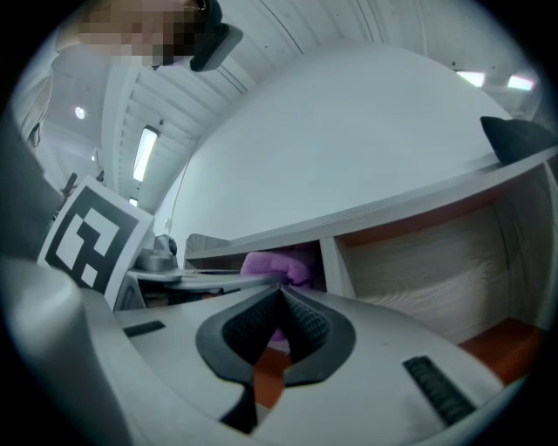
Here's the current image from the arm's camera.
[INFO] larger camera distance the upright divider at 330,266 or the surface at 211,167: The surface at 211,167
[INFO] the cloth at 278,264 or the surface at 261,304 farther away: The cloth at 278,264
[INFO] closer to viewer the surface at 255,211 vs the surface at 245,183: The surface at 255,211
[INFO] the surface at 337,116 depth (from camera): 0.30 meters
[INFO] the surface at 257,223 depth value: 0.35 meters
